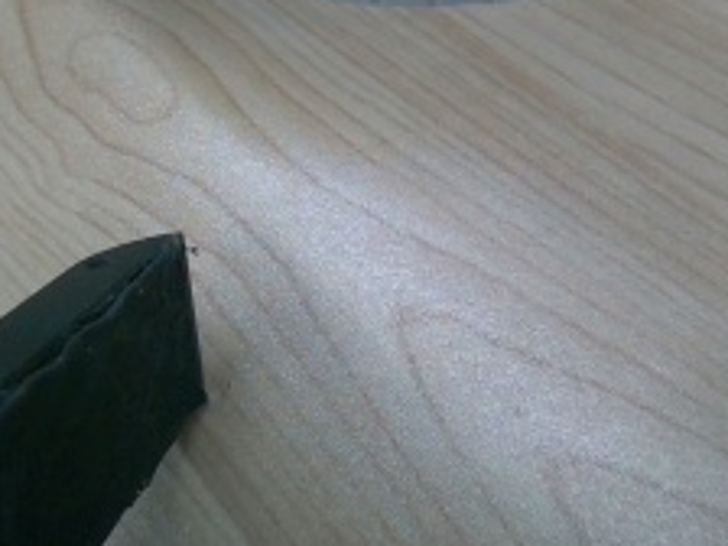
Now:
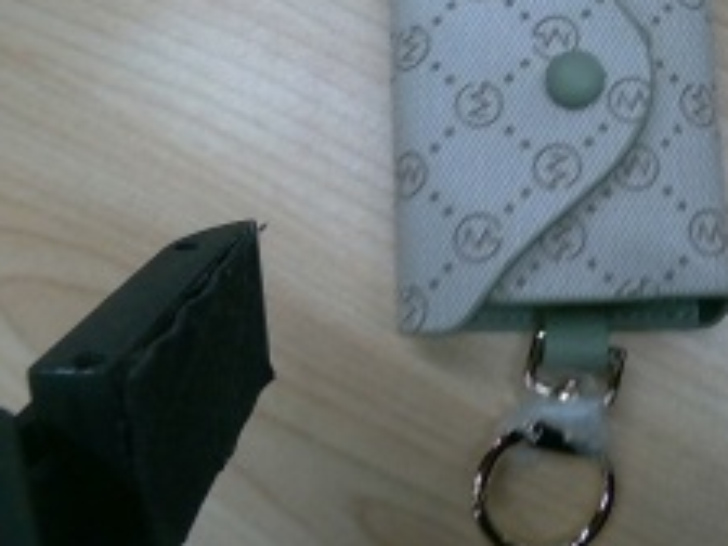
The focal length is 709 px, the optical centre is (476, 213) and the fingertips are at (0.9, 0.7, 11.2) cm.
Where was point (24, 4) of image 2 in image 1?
[629, 86]
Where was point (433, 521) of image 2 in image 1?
out of view
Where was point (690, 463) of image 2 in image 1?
out of view
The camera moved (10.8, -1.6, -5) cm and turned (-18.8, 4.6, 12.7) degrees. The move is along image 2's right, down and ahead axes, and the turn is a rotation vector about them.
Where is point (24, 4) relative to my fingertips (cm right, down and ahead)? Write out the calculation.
Match in image 1: (629, 86)
Lens distortion: small
Without the rotation = (629, 86) rotated by (18.8, -4.6, -12.7) degrees = (523, -203)
Shift in x = 523 - 24 = 499 px
Pixels from centre = 523 - 476 = 47 px
Depth = (focal length * move right - pixels from centre * move ahead) / shift = (709 * 10.8 - 47 * (-5)) / 499 = (7657.2 - (-235)) / 499 = 7892.2 / 499 = 15.8 cm
Right of the camera = (x - centre x) * depth / focal length = (24 - 476) * 15.8 / 709 = -10.1 cm
Down from the camera = (y - centre y) * depth / focal length = (4 - 213) * 15.8 / 709 = -4.7 cm
Offset = (right, down, depth) - fingertips = (-10.1, -4.7, 15.8) - (0.9, 0.7, 11.2) = (-11.0, -5.4, 4.6) cm
Would the fingertips close on that exact spot? no
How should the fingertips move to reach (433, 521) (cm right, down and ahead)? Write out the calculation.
Match in image 1: out of view, so can't triangulate
Depth by eye ≈ 14.0 cm
Right of the camera = (x - centre x) * depth / focal length = (433 - 476) * 14.0 / 709 = -0.8 cm
Down from the camera = (y - centre y) * depth / focal length = (521 - 213) * 14.0 / 709 = 6.1 cm
Offset = (right, down, depth) - fingertips = (-0.8, 6.1, 14.0) - (0.9, 0.7, 11.2) = (-1.7, 5.4, 2.8) cm
Would the fingertips close on that exact spot? no
